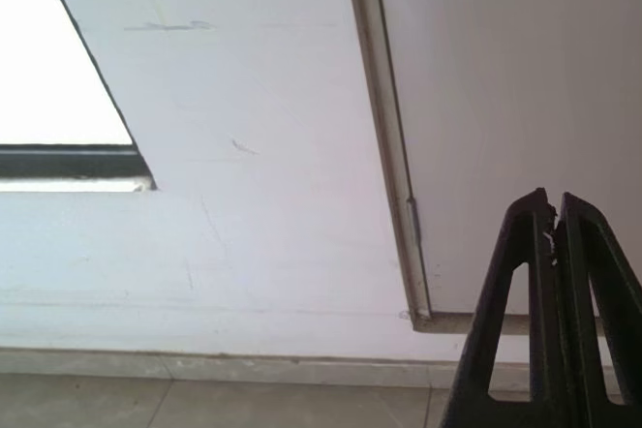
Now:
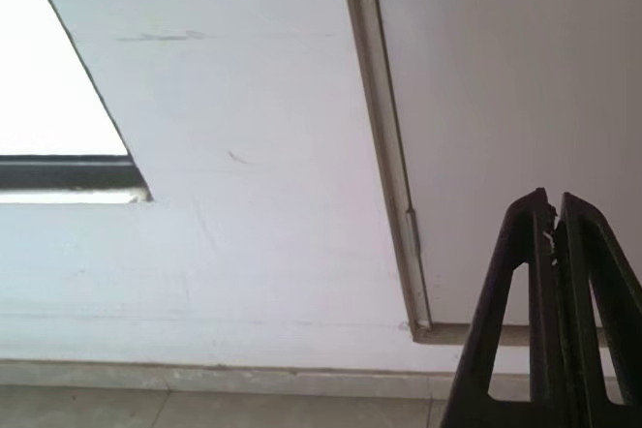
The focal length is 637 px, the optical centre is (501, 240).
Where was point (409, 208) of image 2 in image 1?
[409, 197]
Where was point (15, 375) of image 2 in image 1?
[20, 363]
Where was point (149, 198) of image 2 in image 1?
[153, 187]
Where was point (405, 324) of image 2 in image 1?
[405, 313]
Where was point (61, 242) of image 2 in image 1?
[66, 231]
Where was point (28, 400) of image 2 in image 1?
[32, 388]
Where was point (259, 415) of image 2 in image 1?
[261, 404]
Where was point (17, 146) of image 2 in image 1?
[23, 135]
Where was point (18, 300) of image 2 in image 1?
[23, 289]
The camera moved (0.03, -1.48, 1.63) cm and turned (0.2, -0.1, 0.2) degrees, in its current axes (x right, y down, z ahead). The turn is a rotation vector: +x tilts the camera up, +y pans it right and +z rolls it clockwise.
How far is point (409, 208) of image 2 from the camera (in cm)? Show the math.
Match in image 1: (409, 197)
Lens distortion: small
Without the rotation = (409, 197) rotated by (-0.2, 0.1, -0.2) degrees = (410, 200)
Parallax in y = 200 - 208 = -8 px, too small to triangulate
Estimated depth ≈ 110.8 cm
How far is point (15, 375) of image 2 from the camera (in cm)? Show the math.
Match in image 1: (20, 363)
Lens distortion: too large to triangulate
Estimated depth ≈ 149.5 cm
